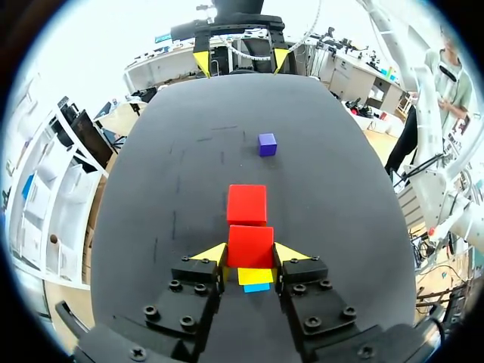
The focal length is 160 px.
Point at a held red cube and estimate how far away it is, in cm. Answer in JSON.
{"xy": [251, 246], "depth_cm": 9.9}
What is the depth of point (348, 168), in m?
0.29
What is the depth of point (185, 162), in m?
0.30
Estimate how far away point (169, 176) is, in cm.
27.9
